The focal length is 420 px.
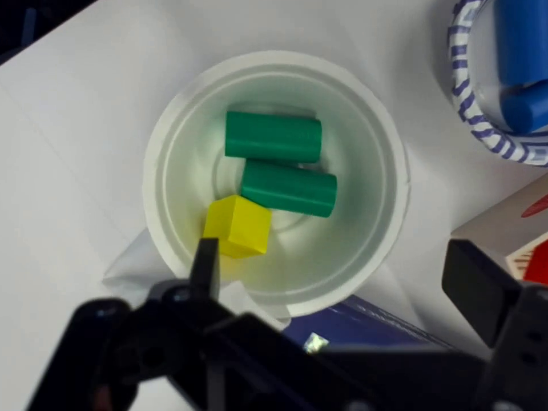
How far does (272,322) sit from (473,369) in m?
0.15

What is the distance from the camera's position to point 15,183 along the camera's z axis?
27.7cm

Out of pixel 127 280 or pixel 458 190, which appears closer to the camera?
pixel 127 280

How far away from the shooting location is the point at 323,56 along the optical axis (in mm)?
291

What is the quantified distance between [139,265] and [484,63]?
28.4cm

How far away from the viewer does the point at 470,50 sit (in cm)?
30.4

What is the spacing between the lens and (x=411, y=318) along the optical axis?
33.6cm

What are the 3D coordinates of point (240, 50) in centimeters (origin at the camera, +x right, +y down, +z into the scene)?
(-2.3, -10.5, 28.2)

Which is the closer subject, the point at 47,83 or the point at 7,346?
the point at 47,83

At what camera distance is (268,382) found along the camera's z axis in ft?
0.26

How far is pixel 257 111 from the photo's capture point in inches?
10.84

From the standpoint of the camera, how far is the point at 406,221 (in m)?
0.32

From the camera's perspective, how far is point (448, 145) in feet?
1.03

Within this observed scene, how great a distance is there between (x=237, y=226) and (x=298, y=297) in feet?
0.19

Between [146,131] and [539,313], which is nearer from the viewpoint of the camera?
[539,313]

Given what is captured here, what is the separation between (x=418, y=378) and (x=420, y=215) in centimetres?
24.8

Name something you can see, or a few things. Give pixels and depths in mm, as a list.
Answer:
- bowl [360, 140]: 269 mm
- yellow block [238, 228]: 255 mm

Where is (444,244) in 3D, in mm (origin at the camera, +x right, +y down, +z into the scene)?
(130, 30, 329)
